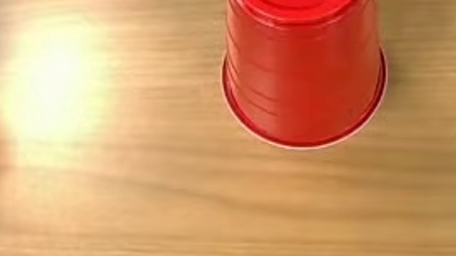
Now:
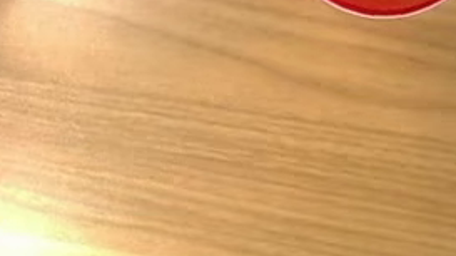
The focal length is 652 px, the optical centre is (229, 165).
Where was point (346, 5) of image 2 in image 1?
[282, 142]
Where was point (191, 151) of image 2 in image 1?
out of view
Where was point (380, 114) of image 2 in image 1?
[321, 227]
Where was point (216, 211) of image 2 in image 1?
out of view
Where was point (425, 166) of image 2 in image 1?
out of view
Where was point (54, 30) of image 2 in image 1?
[42, 191]
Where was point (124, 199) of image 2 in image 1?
out of view
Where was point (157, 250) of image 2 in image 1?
out of view
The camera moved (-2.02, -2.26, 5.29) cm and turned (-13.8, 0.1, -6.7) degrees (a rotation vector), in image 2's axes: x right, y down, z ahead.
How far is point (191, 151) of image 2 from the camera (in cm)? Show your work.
Same point in image 1: out of view, so can't triangulate
Estimated depth ≈ 31.5 cm
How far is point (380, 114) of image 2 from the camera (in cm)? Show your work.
Same point in image 1: (321, 227)
Lens distortion: small
Without the rotation = (321, 227) rotated by (13.8, -0.1, 6.7) degrees = (322, 80)
Shift in x = 322 − 380 = -58 px
Pixels from centre = 322 − 229 = 93 px
Depth = (focal length × move right − pixels from centre × move ahead) ÷ shift = (652 × (-2.02) − 93 × 5.29) ÷ (-58) = (-1317.04 − 491.97) ÷ (-58) = -1809.01 ÷ (-58) = 31.2 cm
